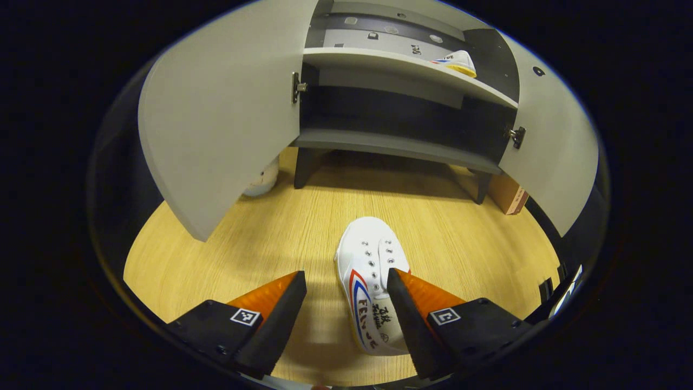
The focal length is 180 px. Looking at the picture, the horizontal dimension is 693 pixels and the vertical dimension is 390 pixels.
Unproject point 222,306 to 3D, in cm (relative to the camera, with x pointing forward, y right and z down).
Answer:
(6.3, -7.4, 7.5)

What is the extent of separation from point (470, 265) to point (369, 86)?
54.7 centimetres

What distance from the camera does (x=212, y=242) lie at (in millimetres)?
220

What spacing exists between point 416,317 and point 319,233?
0.740ft

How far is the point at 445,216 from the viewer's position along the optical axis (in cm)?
33.3

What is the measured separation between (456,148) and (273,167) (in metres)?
0.397

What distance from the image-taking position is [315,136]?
0.277m

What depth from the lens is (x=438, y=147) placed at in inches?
11.97

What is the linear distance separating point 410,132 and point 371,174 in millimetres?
157

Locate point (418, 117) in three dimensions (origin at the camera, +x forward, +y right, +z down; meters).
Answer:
(0.447, 0.223, -0.280)

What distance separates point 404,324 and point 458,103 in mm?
632

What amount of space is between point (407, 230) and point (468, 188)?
12.44 inches

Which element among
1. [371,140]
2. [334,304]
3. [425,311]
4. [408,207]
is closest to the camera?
[425,311]

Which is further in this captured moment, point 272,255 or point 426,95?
point 426,95

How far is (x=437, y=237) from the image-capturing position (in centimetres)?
28.5

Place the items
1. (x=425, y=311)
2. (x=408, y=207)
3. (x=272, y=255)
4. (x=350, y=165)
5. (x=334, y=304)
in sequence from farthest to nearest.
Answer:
(x=350, y=165) → (x=408, y=207) → (x=272, y=255) → (x=334, y=304) → (x=425, y=311)

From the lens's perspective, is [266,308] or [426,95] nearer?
[266,308]

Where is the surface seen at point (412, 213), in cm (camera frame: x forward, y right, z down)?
(33.6, 13.5, 3.7)

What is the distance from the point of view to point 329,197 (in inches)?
13.88

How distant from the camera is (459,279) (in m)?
0.210

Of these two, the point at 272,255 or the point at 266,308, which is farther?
the point at 272,255

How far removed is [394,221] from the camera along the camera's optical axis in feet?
1.033

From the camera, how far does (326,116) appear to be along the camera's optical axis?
0.418 metres
